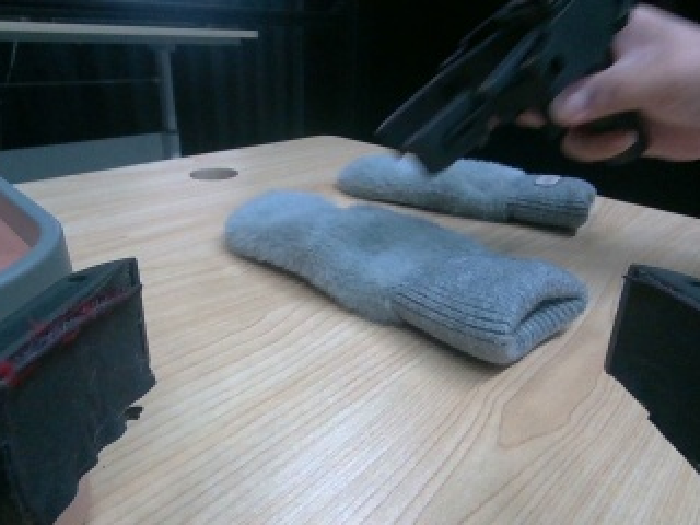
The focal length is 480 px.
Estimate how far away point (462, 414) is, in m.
0.188
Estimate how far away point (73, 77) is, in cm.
163.3
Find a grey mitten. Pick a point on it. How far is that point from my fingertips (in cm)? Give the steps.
Where the fingertips would meet: pixel (373, 294), depth: about 11.4 cm
Grey mitten: pixel (412, 274), depth: about 24.7 cm
Forward = object depth - fingertip depth = 24.7 - 11.4 = 13.3 cm
Right of the fingertips: about 3.2 cm
Down from the fingertips: about -0.1 cm
Total distance = sqrt(forward^2 + right^2 + down^2) = sqrt(13.3^2 + 3.2^2 + (-0.1)^2) = 13.7 cm
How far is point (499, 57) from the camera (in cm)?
27.6
